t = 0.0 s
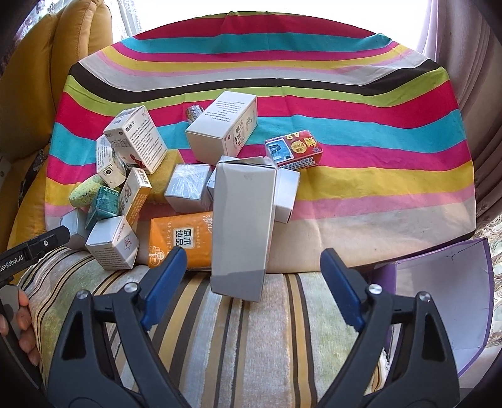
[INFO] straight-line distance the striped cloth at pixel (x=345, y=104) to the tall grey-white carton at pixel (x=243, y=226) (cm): 34
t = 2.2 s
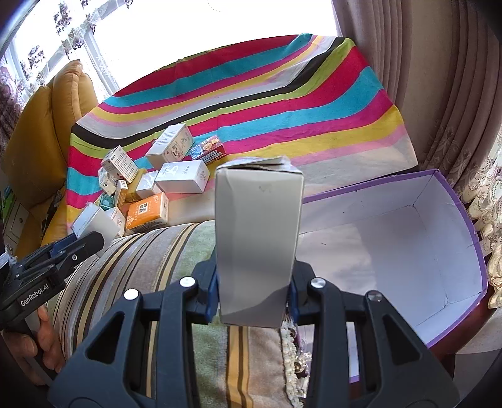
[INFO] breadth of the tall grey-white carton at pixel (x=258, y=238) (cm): 3
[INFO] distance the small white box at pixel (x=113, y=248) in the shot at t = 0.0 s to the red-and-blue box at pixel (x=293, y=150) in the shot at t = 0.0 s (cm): 21
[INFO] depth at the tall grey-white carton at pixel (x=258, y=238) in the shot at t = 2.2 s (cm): 8
